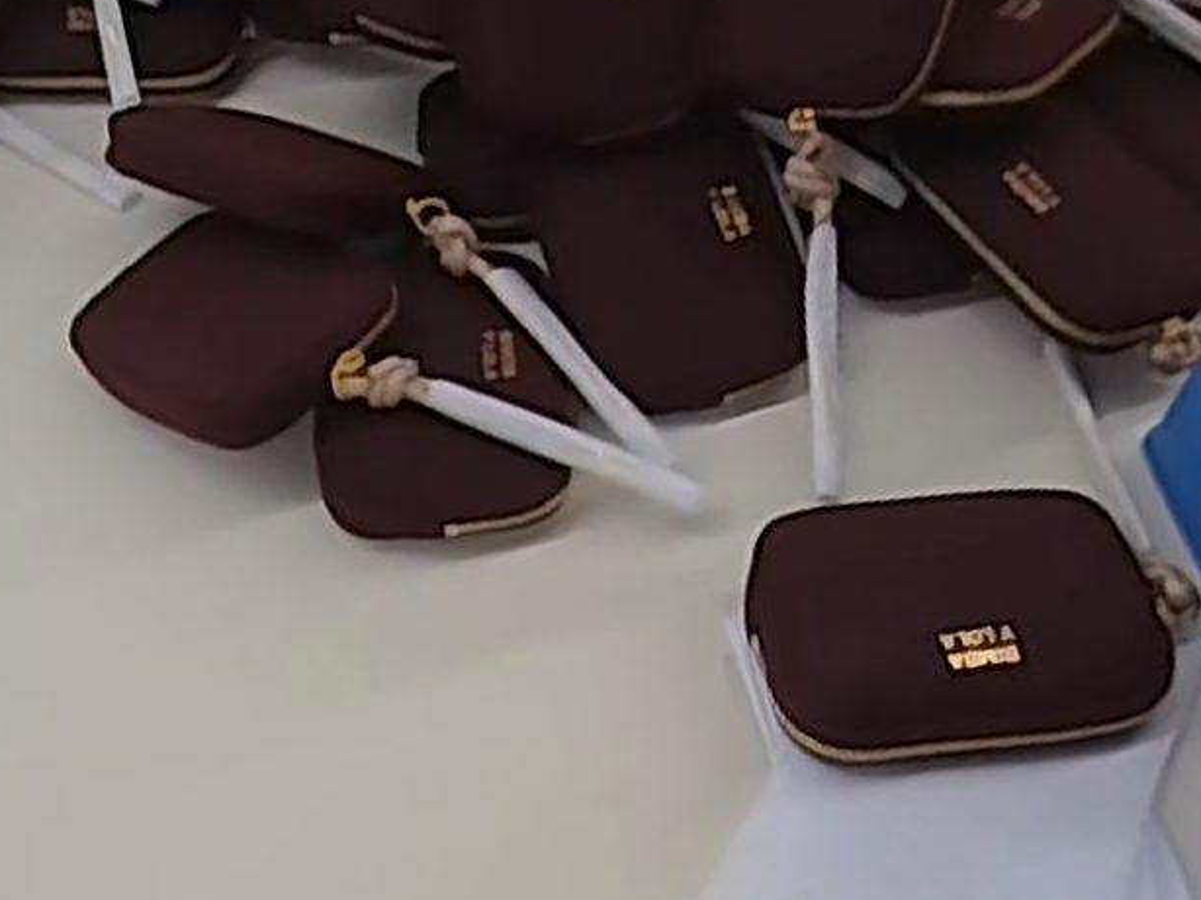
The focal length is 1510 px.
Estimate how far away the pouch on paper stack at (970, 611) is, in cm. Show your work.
Edge pixels: (750, 646), (1198, 597)
True size ≈ 13.3 cm
Size in the image = √((1198 - 750)² + (646 - 597)²) = 451 px
Depth = focal length × true size / size in the image = 1510 × 13.3 / 451 = 44.5 cm
